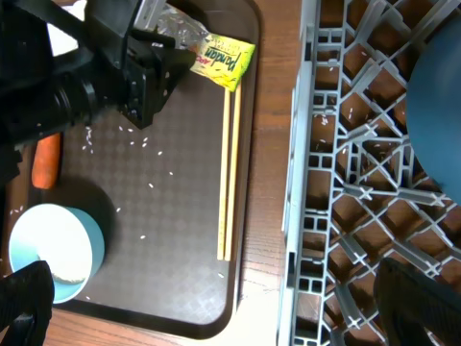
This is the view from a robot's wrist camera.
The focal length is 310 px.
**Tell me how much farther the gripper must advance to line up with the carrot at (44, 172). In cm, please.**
29.2

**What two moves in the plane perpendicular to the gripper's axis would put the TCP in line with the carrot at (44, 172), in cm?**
left: 22.4 / down: 9.7

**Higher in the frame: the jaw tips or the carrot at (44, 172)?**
the carrot at (44, 172)

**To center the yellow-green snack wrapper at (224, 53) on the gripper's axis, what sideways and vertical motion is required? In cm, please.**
right: 0.7 / up: 4.6

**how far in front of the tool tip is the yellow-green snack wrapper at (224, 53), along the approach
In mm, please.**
312

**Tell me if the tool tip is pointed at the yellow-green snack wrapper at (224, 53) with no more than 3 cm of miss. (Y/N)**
N

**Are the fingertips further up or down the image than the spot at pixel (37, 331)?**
up

